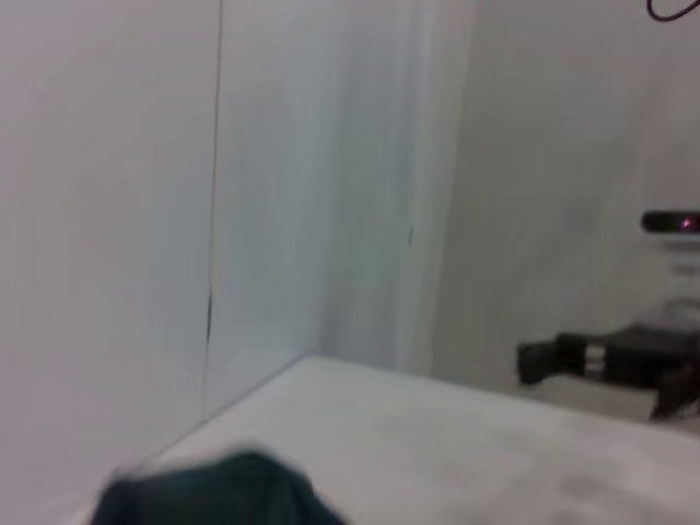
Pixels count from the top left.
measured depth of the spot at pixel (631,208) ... 132.2 cm.
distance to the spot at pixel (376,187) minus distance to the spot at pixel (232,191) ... 36.6 cm.
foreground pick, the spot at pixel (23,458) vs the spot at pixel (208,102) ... The spot at pixel (23,458).
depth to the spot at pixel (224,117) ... 61.9 cm.
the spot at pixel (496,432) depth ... 75.0 cm.
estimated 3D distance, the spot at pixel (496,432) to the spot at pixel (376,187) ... 42.7 cm.
